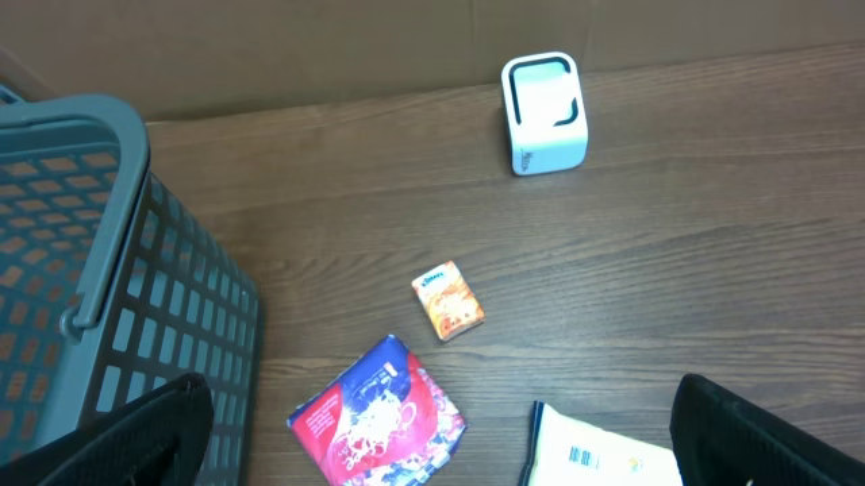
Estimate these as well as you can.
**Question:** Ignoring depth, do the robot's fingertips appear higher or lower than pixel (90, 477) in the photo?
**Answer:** higher

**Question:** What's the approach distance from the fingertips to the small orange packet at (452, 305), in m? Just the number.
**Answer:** 0.322

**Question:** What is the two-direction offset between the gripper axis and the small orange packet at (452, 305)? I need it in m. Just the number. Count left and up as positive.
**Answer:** -0.019, -0.194

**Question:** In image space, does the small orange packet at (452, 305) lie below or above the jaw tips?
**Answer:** above

